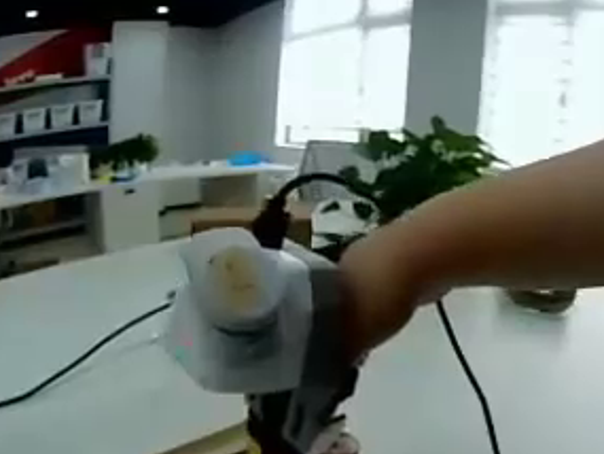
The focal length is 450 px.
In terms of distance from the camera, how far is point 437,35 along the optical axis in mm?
2876

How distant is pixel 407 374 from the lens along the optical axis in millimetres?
557

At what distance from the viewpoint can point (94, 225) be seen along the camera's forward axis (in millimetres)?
3157

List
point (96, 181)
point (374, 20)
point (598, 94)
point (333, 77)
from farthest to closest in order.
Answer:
point (333, 77) > point (374, 20) > point (96, 181) > point (598, 94)

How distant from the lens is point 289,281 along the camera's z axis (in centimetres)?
18.7

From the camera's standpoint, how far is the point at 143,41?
527.0 cm

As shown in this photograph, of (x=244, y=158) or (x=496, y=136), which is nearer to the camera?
(x=496, y=136)

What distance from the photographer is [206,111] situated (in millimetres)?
5928

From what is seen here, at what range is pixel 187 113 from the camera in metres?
5.762

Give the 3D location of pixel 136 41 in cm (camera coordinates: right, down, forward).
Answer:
(-215.4, -249.3, 521.7)

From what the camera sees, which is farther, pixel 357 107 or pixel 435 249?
pixel 357 107

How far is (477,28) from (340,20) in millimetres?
1547

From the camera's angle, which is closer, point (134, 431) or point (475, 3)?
point (134, 431)

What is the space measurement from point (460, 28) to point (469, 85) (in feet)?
1.413

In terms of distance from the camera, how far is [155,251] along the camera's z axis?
44.94 inches

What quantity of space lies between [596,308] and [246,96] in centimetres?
486.5

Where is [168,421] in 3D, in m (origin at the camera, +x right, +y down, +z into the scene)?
(-0.156, 0.208, 0.453)

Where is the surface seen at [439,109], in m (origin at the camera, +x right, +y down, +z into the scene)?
(0.911, -0.846, 2.938)

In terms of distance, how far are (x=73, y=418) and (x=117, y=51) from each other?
18.721 ft

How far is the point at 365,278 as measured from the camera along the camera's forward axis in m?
0.227

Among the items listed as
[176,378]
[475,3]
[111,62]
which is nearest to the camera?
[176,378]

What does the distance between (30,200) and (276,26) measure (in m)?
3.146

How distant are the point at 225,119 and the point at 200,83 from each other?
758 millimetres
